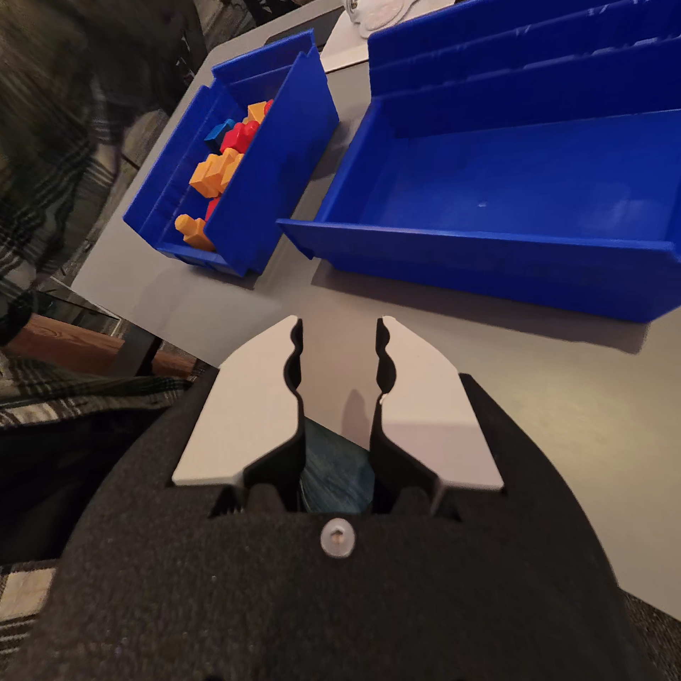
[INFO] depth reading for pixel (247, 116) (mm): 482
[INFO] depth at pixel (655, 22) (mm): 196
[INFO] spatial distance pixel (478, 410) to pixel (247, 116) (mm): 598
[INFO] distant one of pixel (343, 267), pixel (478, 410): pixel (343, 267)
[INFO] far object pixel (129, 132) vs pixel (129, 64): pixel (129, 132)
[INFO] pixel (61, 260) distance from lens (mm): 259
